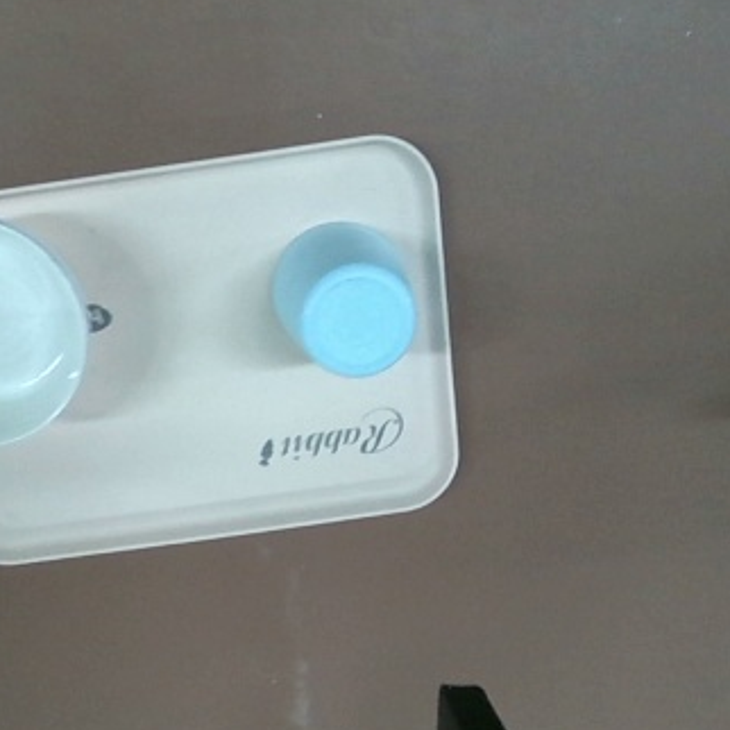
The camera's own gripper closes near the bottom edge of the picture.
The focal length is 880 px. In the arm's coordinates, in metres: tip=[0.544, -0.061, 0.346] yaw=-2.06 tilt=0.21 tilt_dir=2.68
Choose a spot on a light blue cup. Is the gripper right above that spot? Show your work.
Light blue cup: at (345, 304)
Where the gripper would land: (215, 300)
Error right in the image ≈ 0.063 m
Error up in the image ≈ 0.015 m
Image right, in the arm's axes = (cos(yaw), sin(yaw)) = (cos(-2.06), sin(-2.06)) = (-0.470, -0.883)
Image up, in the arm's axes = (-sin(yaw), cos(yaw)) = (0.883, -0.470)
Move = error right · image right + error up · image up = 0.063 · (-0.470, -0.883) + 0.015 · (0.883, -0.470) = (-0.016, -0.063) m
Target = tip + move = (0.544, -0.061) + (-0.016, -0.063) = (0.528, -0.124) m
Distance to move = √((-0.016)² + (-0.063)²) = 0.065 m
Lined up (within 0.02 m)? 0.065 ≥ 0.02, so no
